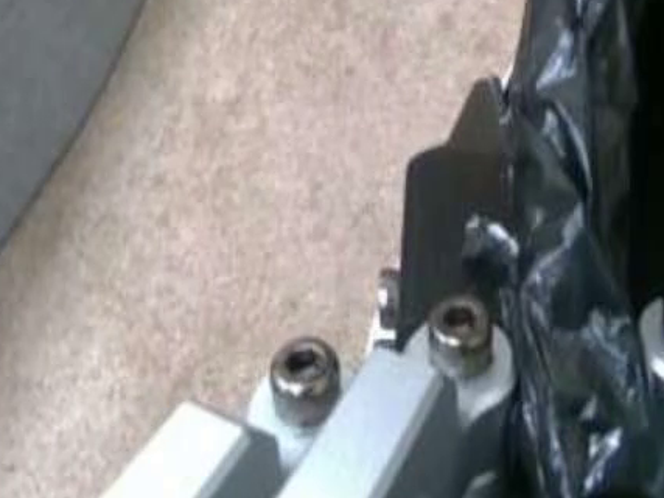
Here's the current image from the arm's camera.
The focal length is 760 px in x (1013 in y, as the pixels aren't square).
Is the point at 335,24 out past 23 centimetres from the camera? yep
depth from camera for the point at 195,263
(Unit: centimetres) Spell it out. fifty-three centimetres
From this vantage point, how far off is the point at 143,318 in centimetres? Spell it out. fifty-two centimetres
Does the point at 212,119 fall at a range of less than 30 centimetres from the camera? nope
